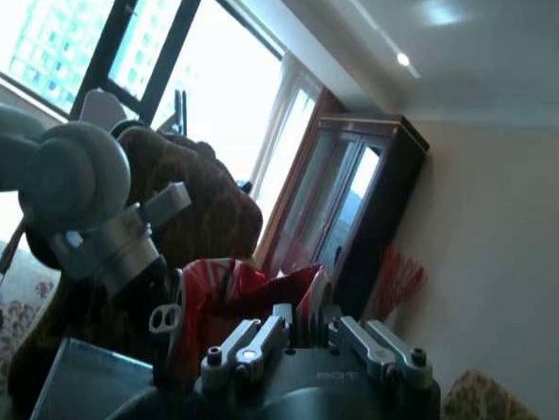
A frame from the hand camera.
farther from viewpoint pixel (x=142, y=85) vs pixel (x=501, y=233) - Pixel (x=142, y=85).
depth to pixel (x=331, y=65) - 3.43 m.
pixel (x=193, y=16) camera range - 3.85 m.
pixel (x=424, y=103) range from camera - 3.14 m.
